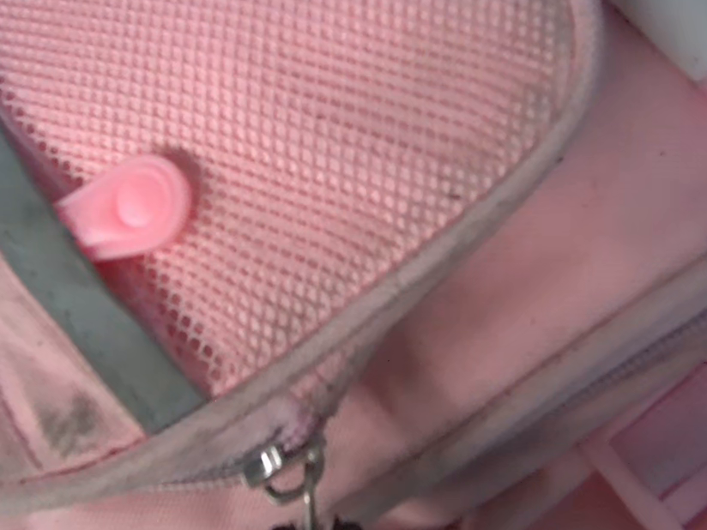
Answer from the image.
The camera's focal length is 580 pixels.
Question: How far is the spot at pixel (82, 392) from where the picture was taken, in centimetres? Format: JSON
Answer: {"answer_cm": 8.6}

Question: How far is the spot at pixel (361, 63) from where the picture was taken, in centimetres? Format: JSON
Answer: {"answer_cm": 9.1}

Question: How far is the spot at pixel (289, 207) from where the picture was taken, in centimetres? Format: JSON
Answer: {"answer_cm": 8.8}

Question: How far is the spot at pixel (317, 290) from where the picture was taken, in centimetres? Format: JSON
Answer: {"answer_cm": 8.8}

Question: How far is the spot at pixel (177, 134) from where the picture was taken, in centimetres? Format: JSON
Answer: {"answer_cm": 9.1}

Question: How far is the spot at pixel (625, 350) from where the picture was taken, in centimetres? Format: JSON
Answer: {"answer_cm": 10.4}

